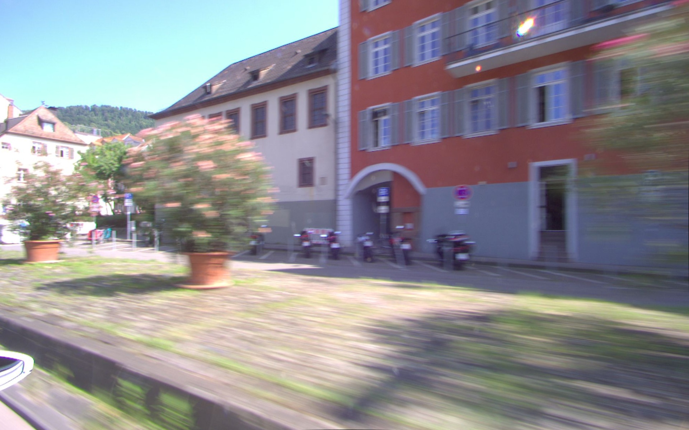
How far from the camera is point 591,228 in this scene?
13166 millimetres

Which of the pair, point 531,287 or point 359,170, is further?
point 359,170

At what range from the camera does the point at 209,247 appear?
5.80 meters

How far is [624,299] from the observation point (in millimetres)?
7832

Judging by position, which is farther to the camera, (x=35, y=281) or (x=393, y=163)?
(x=393, y=163)

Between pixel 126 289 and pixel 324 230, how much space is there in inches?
585

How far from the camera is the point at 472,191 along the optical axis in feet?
51.6

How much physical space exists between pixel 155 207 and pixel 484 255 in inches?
527

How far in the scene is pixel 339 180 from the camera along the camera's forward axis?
20226mm

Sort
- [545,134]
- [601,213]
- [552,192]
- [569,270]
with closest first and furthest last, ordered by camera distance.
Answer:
1. [601,213]
2. [569,270]
3. [545,134]
4. [552,192]

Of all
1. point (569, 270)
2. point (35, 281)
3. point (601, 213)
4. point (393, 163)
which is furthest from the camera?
point (393, 163)

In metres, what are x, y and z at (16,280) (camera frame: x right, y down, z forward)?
(-5.81, 1.01, 6.23)

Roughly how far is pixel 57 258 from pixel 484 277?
11.6m

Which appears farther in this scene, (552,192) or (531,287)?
(552,192)

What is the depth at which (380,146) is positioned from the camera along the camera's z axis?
18.8 metres

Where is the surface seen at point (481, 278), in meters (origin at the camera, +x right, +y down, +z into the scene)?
(4.12, 1.65, 10.61)

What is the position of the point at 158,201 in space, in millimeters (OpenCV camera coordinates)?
(-2709, -281, 5115)

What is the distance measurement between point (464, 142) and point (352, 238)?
786cm

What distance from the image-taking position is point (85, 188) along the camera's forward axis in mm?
9439

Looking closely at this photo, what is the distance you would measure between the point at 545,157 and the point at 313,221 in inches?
487

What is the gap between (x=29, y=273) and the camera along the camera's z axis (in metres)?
7.05

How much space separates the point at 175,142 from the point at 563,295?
8.69 metres

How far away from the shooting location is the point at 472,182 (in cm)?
1577
